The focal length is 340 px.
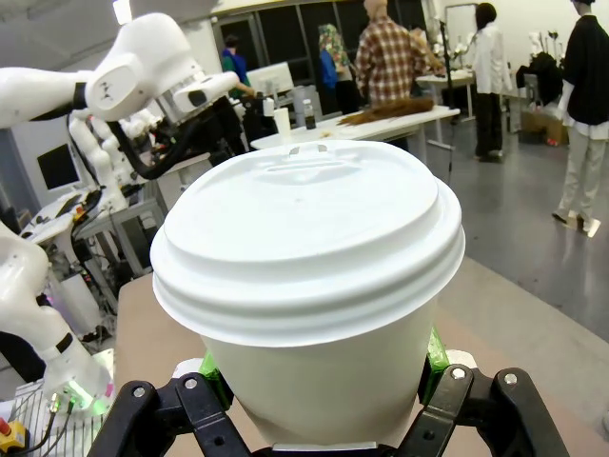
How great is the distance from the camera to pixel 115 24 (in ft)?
13.002

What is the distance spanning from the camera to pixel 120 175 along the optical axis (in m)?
2.496

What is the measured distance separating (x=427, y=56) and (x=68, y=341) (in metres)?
2.829

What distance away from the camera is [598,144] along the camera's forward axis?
167.0cm

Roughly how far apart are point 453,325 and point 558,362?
4.073ft

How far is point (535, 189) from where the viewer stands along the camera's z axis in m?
2.693

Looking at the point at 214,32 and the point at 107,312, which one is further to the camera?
the point at 214,32

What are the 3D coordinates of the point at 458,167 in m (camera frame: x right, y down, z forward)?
(1.649, -0.738, 3.418)

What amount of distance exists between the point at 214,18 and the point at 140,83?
6.071m

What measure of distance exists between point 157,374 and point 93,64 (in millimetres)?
5934

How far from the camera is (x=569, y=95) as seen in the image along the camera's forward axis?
1672mm

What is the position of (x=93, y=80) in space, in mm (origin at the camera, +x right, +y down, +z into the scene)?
(-299, -221, 395)

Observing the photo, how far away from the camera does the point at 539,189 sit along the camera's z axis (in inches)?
105.27

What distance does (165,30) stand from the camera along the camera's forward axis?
41.3 centimetres

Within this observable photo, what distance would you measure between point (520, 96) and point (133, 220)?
4781mm

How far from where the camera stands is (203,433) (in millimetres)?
75

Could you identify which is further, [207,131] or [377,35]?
[377,35]

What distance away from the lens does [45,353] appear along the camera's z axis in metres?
0.597

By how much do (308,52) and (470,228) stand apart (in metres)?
4.727

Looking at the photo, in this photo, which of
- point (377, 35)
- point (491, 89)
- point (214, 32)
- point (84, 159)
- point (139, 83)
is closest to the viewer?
point (139, 83)

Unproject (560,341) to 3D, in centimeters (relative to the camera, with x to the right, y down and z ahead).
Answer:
(126.0, 51.5, 131.3)

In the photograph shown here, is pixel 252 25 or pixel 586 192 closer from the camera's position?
pixel 586 192

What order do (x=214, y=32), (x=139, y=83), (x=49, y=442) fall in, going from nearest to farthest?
(x=139, y=83)
(x=49, y=442)
(x=214, y=32)
